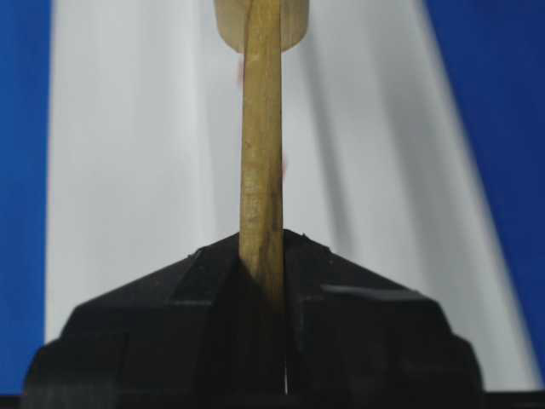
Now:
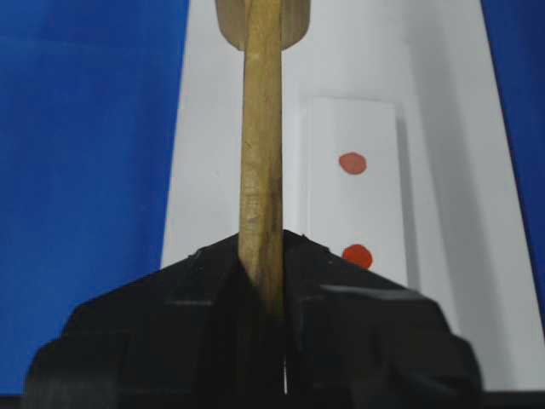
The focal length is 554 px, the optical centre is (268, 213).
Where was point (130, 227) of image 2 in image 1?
[13, 86]
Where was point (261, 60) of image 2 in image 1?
moved
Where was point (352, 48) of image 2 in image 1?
out of view
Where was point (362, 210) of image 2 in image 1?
hidden
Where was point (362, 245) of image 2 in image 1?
hidden
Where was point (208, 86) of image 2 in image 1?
out of view
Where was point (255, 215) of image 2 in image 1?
moved
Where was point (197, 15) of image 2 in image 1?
out of view
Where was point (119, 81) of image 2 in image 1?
out of view
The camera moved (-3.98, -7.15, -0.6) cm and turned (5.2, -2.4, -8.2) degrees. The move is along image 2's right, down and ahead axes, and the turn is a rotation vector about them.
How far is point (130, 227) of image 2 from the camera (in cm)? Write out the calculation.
Match in image 1: (13, 86)
Lens distortion: small
Without the rotation = (13, 86) rotated by (-5.2, 2.4, 8.2) degrees = (61, 108)
Parallax in y = 108 - 227 = -119 px
Pixels from centre = 108 - 213 = -105 px
Depth = (focal length * move down - pixels from centre * move ahead) / parallax = (554 * (-7.15) - (-105) * (-0.6)) / (-119) = (-3961.1 - 63) / (-119) = -4024.1 / (-119) = 33.8 cm
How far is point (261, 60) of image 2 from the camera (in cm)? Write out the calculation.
Match in image 1: it moved, so can't triangulate
Depth ~ 14.1 cm
